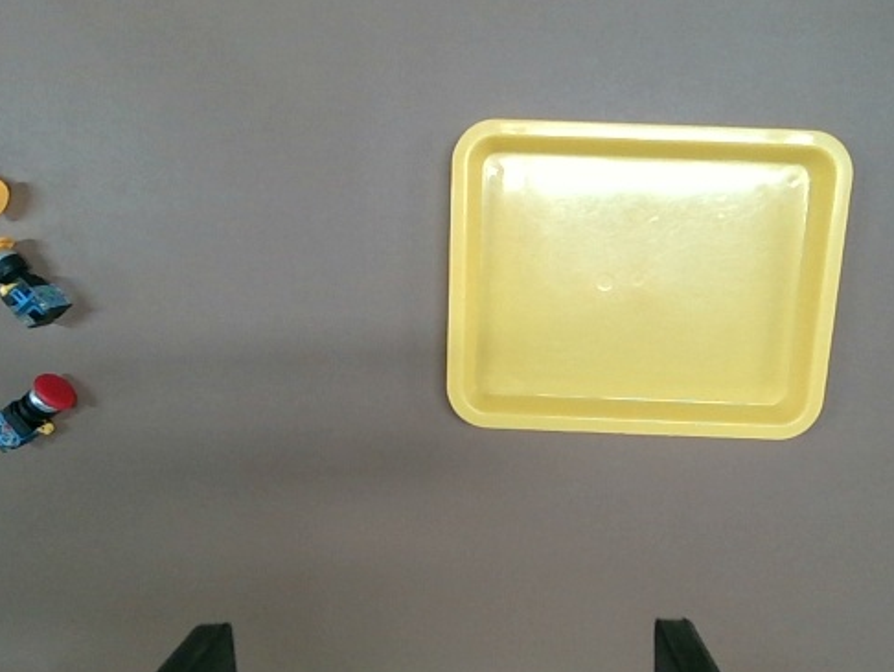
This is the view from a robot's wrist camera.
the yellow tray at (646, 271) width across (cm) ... 33.2
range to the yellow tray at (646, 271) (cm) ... 62.9
